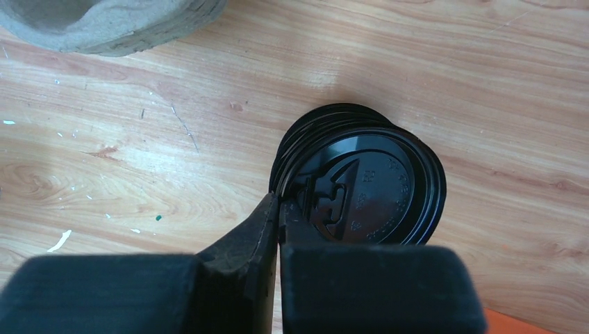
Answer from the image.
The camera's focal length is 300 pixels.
1. What is the fingertip distance to the black plastic lid in cm? A rough figure will do.
~4 cm
